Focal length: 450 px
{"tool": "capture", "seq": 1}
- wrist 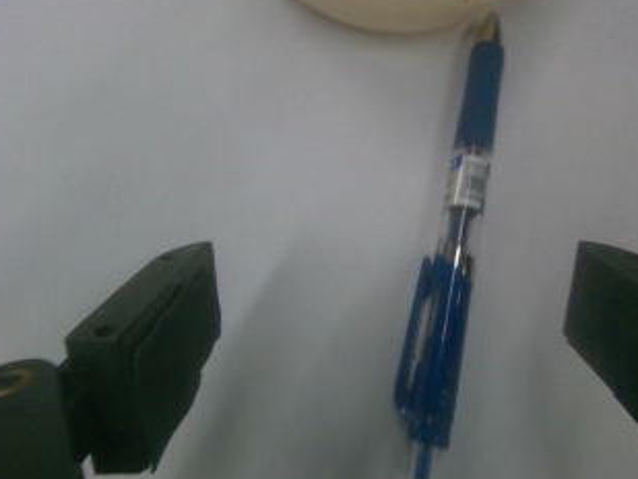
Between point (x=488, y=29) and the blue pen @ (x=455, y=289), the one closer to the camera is the blue pen @ (x=455, y=289).
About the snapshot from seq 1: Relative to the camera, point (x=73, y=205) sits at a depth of 0.138 m.
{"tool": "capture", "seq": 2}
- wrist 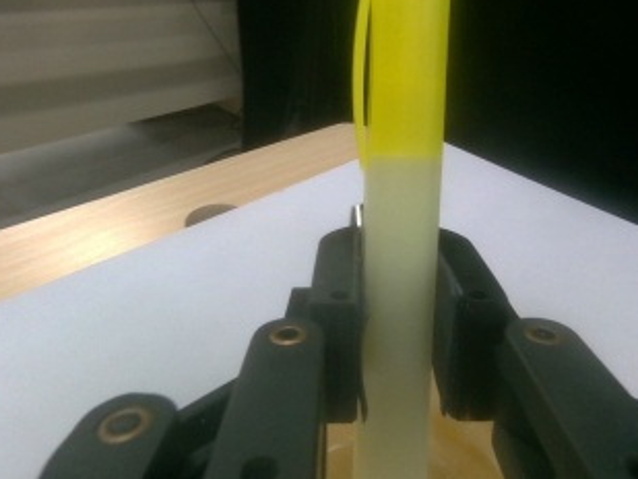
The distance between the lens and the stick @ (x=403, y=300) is 0.087 m.
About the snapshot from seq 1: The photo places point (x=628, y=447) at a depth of 0.116 m.
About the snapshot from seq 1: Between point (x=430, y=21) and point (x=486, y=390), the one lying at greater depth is point (x=430, y=21).
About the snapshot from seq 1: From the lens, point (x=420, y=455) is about 0.116 m away.
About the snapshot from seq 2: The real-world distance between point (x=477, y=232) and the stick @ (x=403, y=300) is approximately 0.273 m.
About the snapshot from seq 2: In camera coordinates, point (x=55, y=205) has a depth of 1.449 m.
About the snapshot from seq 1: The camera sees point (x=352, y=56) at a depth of 0.153 m.
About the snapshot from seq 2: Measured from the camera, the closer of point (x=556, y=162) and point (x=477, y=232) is point (x=477, y=232).
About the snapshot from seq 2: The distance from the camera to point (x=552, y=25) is 0.540 m.
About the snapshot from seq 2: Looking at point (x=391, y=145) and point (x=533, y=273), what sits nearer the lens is point (x=391, y=145).
